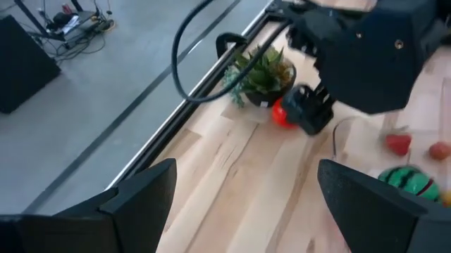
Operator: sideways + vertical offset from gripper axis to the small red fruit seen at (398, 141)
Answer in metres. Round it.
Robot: 0.24m right, then 0.07m down
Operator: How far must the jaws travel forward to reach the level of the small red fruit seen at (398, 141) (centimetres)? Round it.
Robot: 21cm
